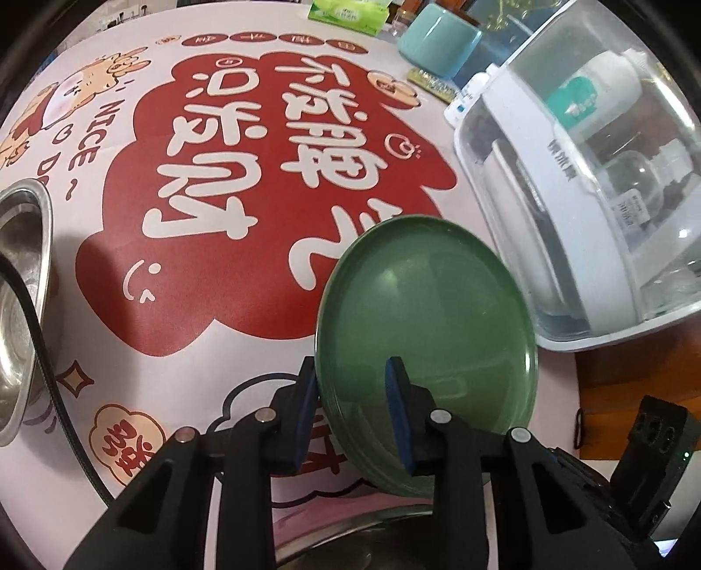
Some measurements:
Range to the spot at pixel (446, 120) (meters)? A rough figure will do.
0.26 meters
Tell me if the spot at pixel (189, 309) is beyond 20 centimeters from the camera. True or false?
false
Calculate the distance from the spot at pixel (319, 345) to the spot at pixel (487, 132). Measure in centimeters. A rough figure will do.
23 centimeters
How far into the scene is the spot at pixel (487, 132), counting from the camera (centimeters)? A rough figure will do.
19 centimeters
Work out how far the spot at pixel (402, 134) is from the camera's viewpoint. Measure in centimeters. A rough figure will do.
22 centimeters
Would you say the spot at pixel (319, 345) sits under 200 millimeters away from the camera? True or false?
true
